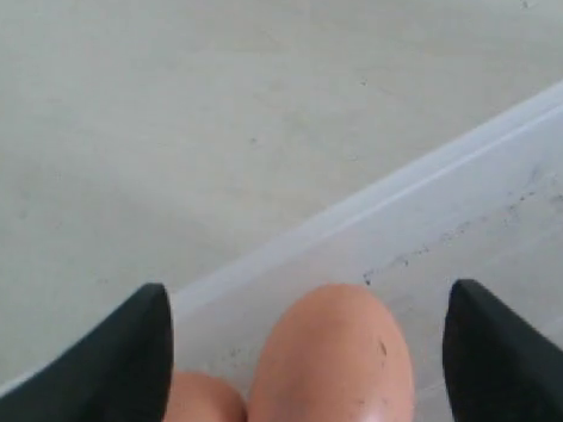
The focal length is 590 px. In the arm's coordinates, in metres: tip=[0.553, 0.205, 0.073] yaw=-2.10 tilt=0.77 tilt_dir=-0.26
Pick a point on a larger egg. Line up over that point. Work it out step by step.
Larger egg: at (333, 383)
Where the gripper would land: (329, 335)
Error right in the picture ~ 0.000 m
Error up in the picture ~ -0.010 m
Picture right, in the arm's axes = (cos(yaw), sin(yaw)) = (cos(-2.10), sin(-2.10)) = (-0.505, -0.863)
Picture up, in the arm's axes = (-sin(yaw), cos(yaw)) = (0.863, -0.505)
Move = error right * picture right + error up * picture up = 0.000 * (-0.505, -0.863) + (-0.010) * (0.863, -0.505) = (-0.009, 0.005) m
Target = tip + move = (0.553, 0.205) + (-0.009, 0.005) = (0.544, 0.210) m
Length of the move = sqrt((-0.009)**2 + 0.005**2) = 0.010 m
Lined up before the move (within 0.02 m)? 0.010 < 0.02, so yes
